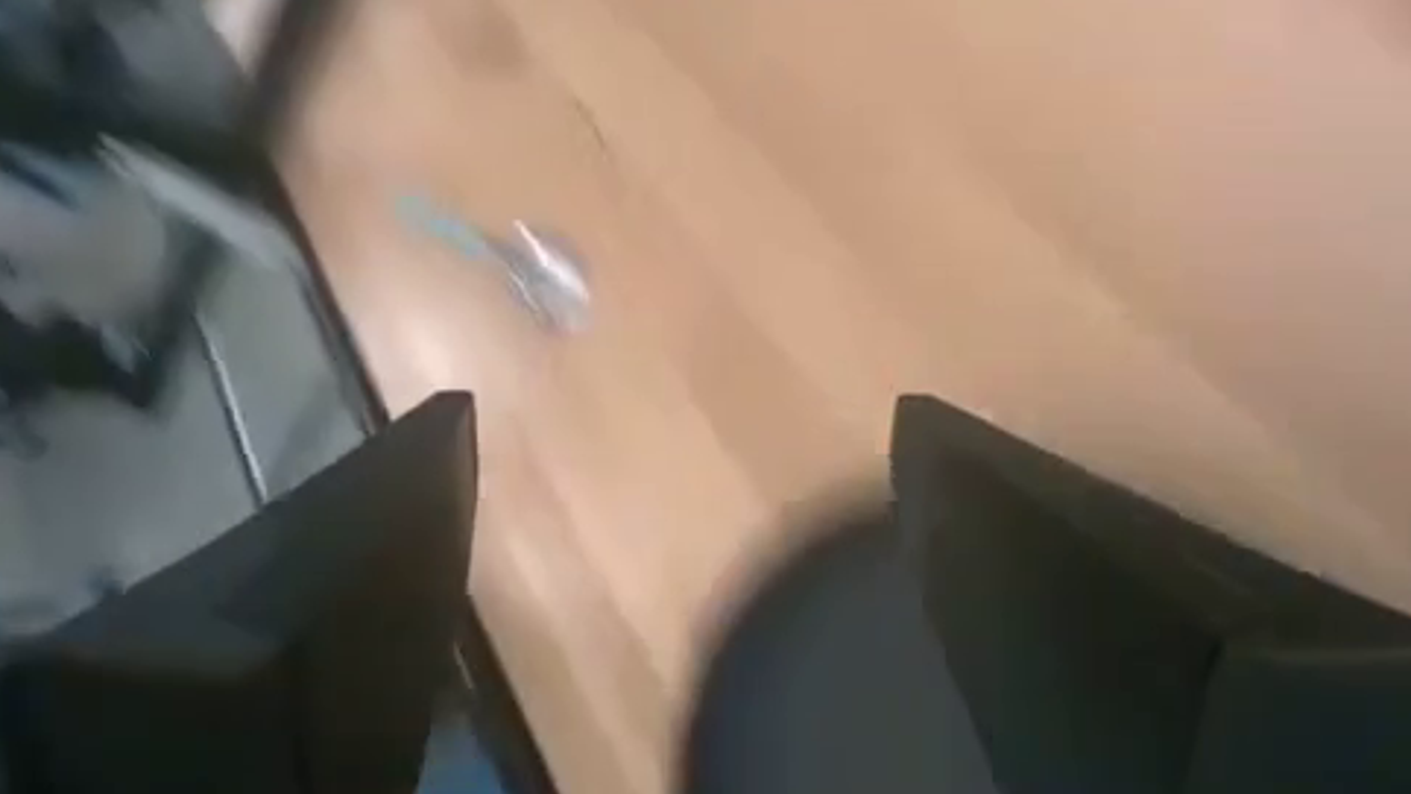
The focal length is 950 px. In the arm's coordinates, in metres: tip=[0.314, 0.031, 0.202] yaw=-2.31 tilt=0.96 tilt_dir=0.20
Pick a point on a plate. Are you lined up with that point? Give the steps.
Plate: pixel (821, 648)
Going straight down, the gripper lands at: (1260, 428)
Offset right in the image ≈ -0.137 m
Offset up in the image ≈ -0.077 m
Image right, in the arm's axes = (cos(yaw), sin(yaw)) = (cos(-2.31), sin(-2.31)) = (-0.674, -0.739)
Image up, in the arm's axes = (-sin(yaw), cos(yaw)) = (0.739, -0.674)
Move = offset right × image right + offset up × image up = -0.137 × (-0.674, -0.739) + (-0.077) × (0.739, -0.674) = (0.035, 0.153) m
Goal = tip + move = (0.314, 0.031) + (0.035, 0.153) = (0.349, 0.184) m
Distance to move = √(0.035² + 0.153²) = 0.157 m
Lined up (within 0.02 m)? 0.157 ≥ 0.02, so no
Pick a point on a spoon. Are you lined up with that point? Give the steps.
Spoon: pixel (531, 265)
Going straight down, the gripper lands at: (1260, 428)
Offset right in the image ≈ -0.299 m
Offset up in the image ≈ 0.075 m
Image right, in the arm's axes = (cos(yaw), sin(yaw)) = (cos(-2.31), sin(-2.31)) = (-0.674, -0.739)
Image up, in the arm's axes = (-sin(yaw), cos(yaw)) = (0.739, -0.674)
Move = offset right × image right + offset up × image up = -0.299 × (-0.674, -0.739) + 0.075 × (0.739, -0.674) = (0.257, 0.170) m
Goal = tip + move = (0.314, 0.031) + (0.257, 0.170) = (0.571, 0.201) m
Distance to move = √(0.257² + 0.170²) = 0.308 m
Lined up (within 0.02 m)? 0.308 ≥ 0.02, so no
